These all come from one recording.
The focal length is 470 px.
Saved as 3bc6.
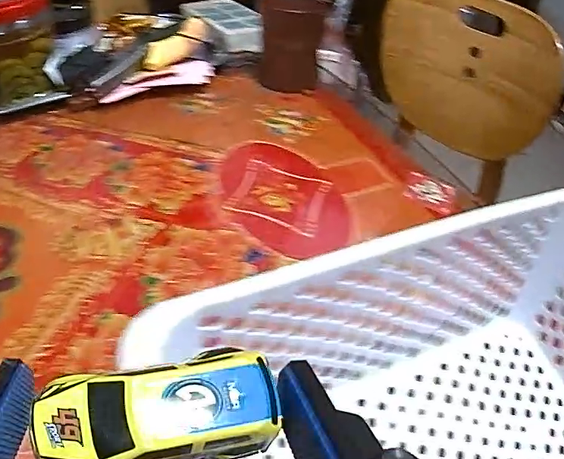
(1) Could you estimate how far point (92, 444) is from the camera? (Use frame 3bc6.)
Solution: Point (92, 444) sits about 9.2cm away.
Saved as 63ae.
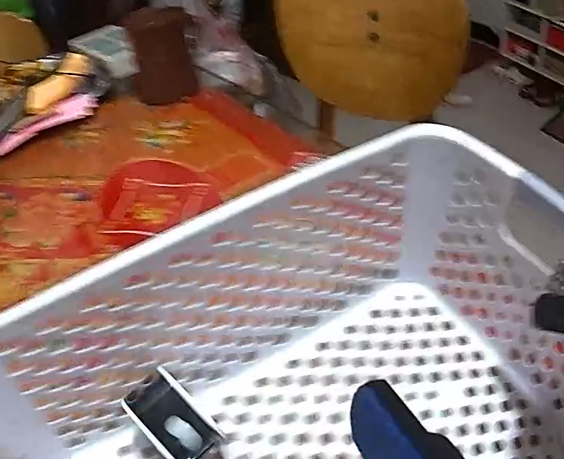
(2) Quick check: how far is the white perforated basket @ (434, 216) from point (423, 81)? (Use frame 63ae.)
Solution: Close to 72.9cm.
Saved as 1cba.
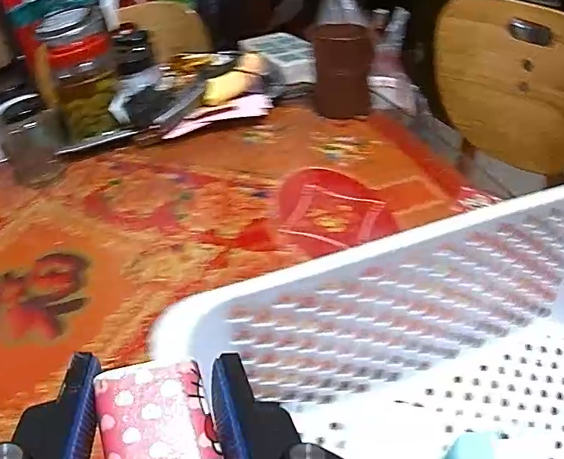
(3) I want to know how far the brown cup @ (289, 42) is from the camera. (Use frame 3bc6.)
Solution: 56.5cm.
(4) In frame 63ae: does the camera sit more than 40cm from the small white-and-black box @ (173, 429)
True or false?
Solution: false
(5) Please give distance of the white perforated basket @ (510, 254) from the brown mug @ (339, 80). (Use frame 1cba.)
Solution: Roughly 40.1cm in a straight line.
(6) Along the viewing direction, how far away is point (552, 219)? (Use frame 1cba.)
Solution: Estimated at 26.3cm.
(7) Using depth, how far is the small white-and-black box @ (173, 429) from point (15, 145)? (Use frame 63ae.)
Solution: Roughly 46.0cm.
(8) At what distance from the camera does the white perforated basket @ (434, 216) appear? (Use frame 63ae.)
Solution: 29.2cm or so.
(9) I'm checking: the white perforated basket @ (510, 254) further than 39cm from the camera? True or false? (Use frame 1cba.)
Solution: false
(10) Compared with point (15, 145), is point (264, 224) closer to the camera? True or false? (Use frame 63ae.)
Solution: true
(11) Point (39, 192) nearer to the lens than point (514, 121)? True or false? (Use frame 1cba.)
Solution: true
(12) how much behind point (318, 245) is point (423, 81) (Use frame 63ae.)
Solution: It's 65.7cm farther away.
